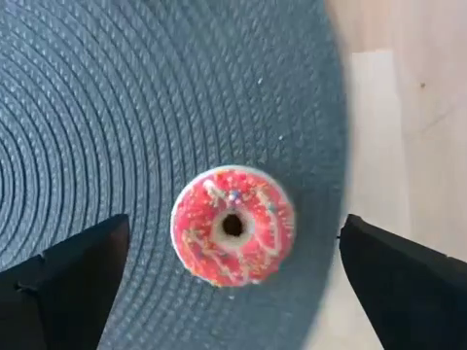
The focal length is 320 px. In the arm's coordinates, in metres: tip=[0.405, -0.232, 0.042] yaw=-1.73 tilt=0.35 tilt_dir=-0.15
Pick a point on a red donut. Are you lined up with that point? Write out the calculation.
Red donut: pixel (232, 226)
Going straight down, the gripper lands at: (237, 228)
Gap right in the picture ≈ -0.002 m
Gap up in the picture ≈ 0.001 m
Picture right, in the arm's axes = (cos(yaw), sin(yaw)) = (cos(-1.73), sin(-1.73)) = (-0.159, -0.987)
Picture up, in the arm's axes = (-sin(yaw), cos(yaw)) = (0.987, -0.159)
Move = gap right × picture right + gap up × picture up = -0.002 × (-0.159, -0.987) + 0.001 × (0.987, -0.159) = (0.001, 0.002) m
New position = tip + move = (0.405, -0.232) + (0.001, 0.002) = (0.406, -0.230) m
Length of the move = √(0.001² + 0.002²) = 0.002 m
Lined up (within 0.02 m)? 0.002 < 0.02, so yes
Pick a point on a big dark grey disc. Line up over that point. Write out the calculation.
Big dark grey disc: pixel (43, 126)
Going straight down, the gripper lands at: (237, 228)
Gap right in the picture ≈ -0.084 m
Gap up in the picture ≈ 0.041 m
Picture right, in the arm's axes = (cos(yaw), sin(yaw)) = (cos(-1.73), sin(-1.73)) = (-0.159, -0.987)
Picture up, in the arm's axes = (-sin(yaw), cos(yaw)) = (0.987, -0.159)
Move = gap right × picture right + gap up × picture up = -0.084 × (-0.159, -0.987) + 0.041 × (0.987, -0.159) = (0.054, 0.076) m
New position = tip + move = (0.405, -0.232) + (0.054, 0.076) = (0.459, -0.156) m
Length of the move = √(0.054² + 0.076²) = 0.093 m
Lined up before the move (within 0.02 m)? 0.093 ≥ 0.02, so no
